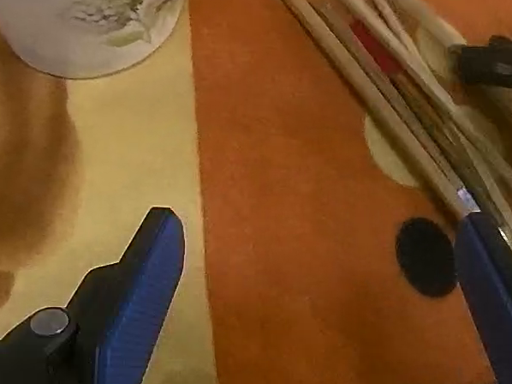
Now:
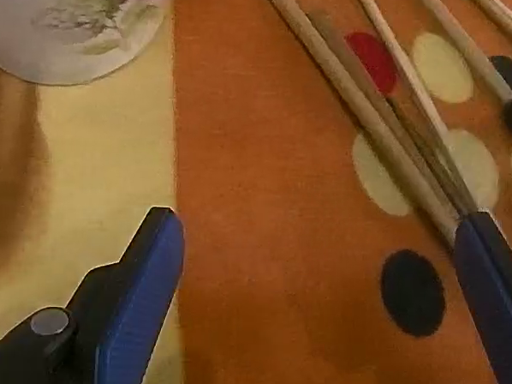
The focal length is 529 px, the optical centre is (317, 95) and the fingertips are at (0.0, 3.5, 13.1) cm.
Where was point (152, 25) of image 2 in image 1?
[171, 18]
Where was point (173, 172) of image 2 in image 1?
[195, 154]
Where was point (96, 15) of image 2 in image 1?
[121, 7]
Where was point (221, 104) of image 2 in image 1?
[236, 90]
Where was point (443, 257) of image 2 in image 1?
[451, 229]
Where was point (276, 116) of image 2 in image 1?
[288, 100]
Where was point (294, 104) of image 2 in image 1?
[304, 88]
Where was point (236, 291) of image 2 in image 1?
[257, 262]
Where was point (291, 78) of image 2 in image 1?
[301, 64]
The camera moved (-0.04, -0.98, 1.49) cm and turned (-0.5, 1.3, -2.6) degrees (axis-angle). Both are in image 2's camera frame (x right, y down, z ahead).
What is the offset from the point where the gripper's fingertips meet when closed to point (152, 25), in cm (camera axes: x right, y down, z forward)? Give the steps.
In image 1: (171, 18)
Lens distortion: small
Without the rotation = (171, 18) rotated by (0.5, -1.3, 2.6) degrees = (162, 6)
Shift in y = 6 - 25 = -19 px
Pixels from centre = 6 - 95 = -89 px
Depth = (focal length * move down - pixels from centre * move ahead) / shift = (529 * (-0.98) - (-89) * 1.49) / (-19) = (-518.42 - (-132.61)) / (-19) = -385.81 / (-19) = 20.3 cm
Right of the camera ~ -6.6 cm
Down from the camera ~ -2.8 cm
From the fingertips = (right, down, depth) - fingertips = (-6.6, -2.8, 20.3) - (0.0, 3.5, 13.1) = (-6.6, -6.3, 7.2) cm
If I closed now, would that point be between the fingertips? no
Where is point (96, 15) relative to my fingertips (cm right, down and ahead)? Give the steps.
In image 1: (121, 7)
Lens distortion: significant, but it mostly cancels in the depth
Without the rotation = (121, 7) rotated by (0.5, -1.3, 2.6) degrees = (111, -8)
Shift in y = -8 - 15 = -23 px
Pixels from centre = -8 - 95 = -103 px
Depth = (focal length * move down - pixels from centre * move ahead) / shift = (529 * (-0.98) - (-103) * 1.49) / (-23) = (-518.42 - (-153.47)) / (-23) = -364.95 / (-23) = 15.9 cm
Right of the camera ~ -7.1 cm
Down from the camera ~ -2.6 cm
From the fingertips = (right, down, depth) - fingertips = (-7.1, -2.6, 15.9) - (0.0, 3.5, 13.1) = (-7.1, -6.1, 2.8) cm
If I closed now, would that point be between the fingertips? no
